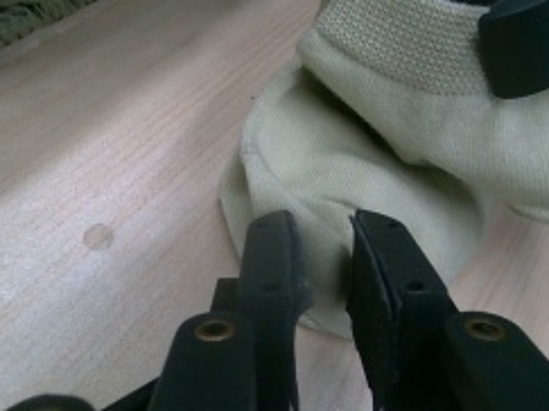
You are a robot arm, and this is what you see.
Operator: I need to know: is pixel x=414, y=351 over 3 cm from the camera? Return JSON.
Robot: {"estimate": true}
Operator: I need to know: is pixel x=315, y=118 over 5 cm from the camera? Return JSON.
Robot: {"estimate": true}
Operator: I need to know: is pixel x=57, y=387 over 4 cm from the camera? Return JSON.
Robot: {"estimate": true}
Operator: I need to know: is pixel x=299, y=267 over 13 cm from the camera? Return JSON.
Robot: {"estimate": false}
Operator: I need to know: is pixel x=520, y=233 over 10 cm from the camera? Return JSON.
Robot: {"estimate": true}
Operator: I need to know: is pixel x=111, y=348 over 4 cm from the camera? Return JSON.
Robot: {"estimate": true}
